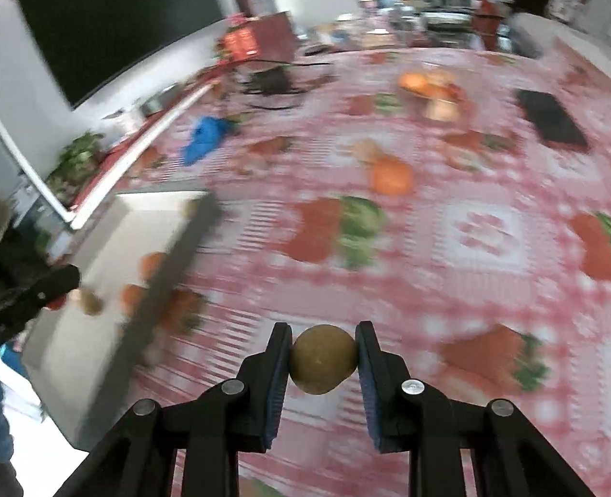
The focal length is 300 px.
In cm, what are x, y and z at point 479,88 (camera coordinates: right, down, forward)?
(26.7, -25.2, 35.6)

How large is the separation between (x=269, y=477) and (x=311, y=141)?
1.145 ft

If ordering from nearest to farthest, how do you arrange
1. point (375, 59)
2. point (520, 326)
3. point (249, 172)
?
point (520, 326) < point (249, 172) < point (375, 59)

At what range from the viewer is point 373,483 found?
0.123m

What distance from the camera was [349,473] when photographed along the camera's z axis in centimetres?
13.1

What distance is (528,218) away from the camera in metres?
0.198

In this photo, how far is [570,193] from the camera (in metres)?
0.197

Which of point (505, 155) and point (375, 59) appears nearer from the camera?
point (505, 155)

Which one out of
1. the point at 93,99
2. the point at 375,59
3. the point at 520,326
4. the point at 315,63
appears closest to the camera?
the point at 520,326

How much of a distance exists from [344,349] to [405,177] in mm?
183

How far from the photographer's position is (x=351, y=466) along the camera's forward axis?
133 mm

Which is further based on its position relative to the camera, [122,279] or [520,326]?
[122,279]

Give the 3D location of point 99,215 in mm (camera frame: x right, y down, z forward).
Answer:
(-303, -49, 357)

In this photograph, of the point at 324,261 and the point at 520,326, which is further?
the point at 324,261

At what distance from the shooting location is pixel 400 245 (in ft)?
0.723

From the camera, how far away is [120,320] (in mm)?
252

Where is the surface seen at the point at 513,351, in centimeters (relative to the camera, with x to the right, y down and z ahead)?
(12.9, 6.4, 14.4)

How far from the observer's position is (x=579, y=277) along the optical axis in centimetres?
15.2

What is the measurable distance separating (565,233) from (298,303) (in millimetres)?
230

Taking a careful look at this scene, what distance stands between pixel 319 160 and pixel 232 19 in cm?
315.3

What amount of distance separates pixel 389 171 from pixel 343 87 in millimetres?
300

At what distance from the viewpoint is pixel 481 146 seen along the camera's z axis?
268 millimetres

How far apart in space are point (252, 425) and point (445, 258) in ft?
0.607
